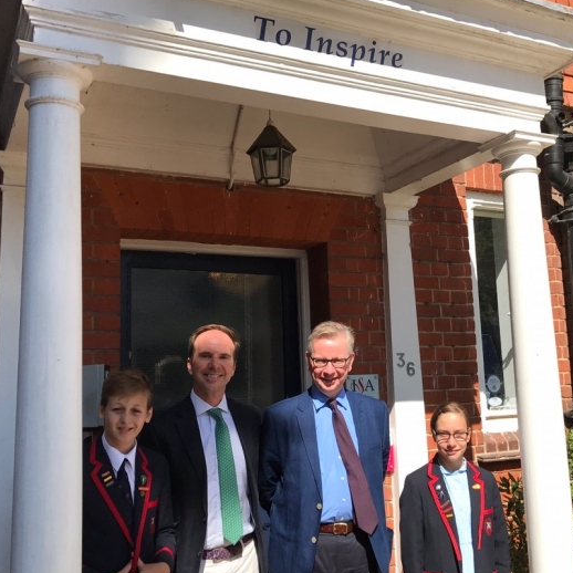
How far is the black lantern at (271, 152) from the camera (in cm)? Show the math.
Opposite edges: (271, 118), (271, 187)
Physical size ≈ 37.5 cm
Size in pixels = 187 − 118 = 69 px
Focal length ≈ 770 px
Depth = focal length × physical size / size in pixels = 770 × 37.5 / 69 = 418.5 cm
